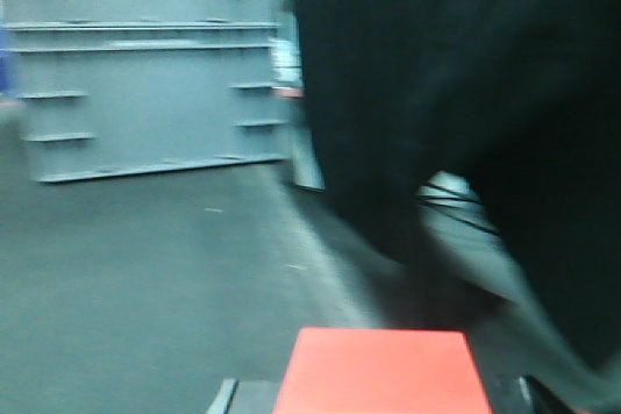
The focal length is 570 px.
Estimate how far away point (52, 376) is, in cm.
49.4
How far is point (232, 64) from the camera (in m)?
0.958
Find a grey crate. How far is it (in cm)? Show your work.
Position in the image: (135, 99)
Edges: (143, 28), (158, 170)
Size in pixels = sqrt((158 - 143)^2 + (170 - 28)^2) = 143 px
Actual size ≈ 22.5 cm
Distance from the camera = focal length * actual size / size in pixels = 570 * 22.5 / 143 = 89.7 cm
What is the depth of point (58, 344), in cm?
53.5
